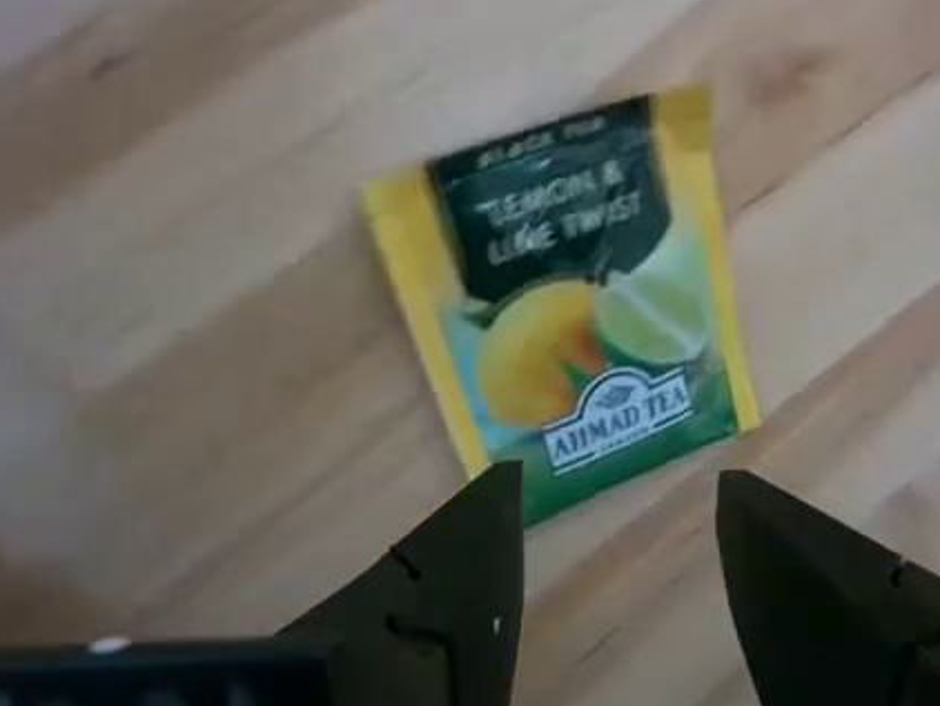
The picture puts the green-and-yellow tea sachet at (551, 230) at a depth of 13.5 centimeters.
Side to side, the width of the green-and-yellow tea sachet at (551, 230) is about 6.5 centimeters.
